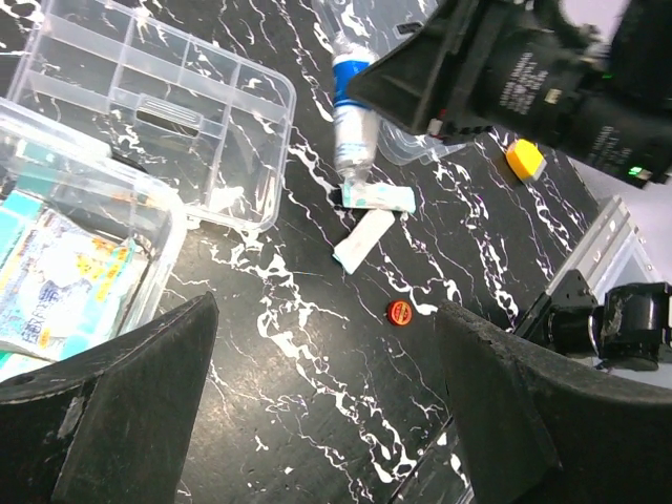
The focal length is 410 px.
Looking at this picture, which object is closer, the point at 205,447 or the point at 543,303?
the point at 205,447

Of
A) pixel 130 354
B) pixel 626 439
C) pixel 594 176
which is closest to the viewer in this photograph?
pixel 626 439

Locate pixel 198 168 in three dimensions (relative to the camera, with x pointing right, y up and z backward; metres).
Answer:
(-0.112, 0.075, -0.355)

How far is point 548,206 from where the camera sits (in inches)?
22.82

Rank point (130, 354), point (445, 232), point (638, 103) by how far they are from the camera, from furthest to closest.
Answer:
point (445, 232) > point (638, 103) > point (130, 354)

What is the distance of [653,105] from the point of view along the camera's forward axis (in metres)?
0.19

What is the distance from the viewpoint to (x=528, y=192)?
0.56 meters

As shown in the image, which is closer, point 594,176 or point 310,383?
point 310,383

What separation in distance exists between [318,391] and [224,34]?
347 mm

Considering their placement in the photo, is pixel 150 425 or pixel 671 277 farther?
pixel 671 277

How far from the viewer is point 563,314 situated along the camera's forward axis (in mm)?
510

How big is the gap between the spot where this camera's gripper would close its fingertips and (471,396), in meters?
0.06

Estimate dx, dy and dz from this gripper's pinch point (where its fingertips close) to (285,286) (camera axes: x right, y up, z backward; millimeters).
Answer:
(-37, -9, -224)

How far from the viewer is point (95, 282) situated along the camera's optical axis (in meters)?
0.26

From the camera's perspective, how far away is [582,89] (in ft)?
0.69

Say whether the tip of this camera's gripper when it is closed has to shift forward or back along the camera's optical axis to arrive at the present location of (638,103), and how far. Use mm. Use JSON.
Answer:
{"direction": "forward", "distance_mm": 48}

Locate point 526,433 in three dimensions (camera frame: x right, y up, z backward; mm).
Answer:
(38, -35, -79)

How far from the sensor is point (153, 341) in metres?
0.10

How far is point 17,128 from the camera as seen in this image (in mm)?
196

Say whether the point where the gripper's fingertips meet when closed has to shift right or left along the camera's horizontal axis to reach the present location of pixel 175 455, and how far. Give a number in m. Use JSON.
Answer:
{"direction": "left", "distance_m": 0.040}

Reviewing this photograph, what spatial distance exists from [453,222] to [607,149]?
276 millimetres

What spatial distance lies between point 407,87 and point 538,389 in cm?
23.5

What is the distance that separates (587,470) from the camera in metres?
0.06

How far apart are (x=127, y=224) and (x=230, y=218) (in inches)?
3.01

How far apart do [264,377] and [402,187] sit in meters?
0.24

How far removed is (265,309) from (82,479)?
29.0 centimetres

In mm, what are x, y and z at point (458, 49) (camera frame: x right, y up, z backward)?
(75, 119, -236)
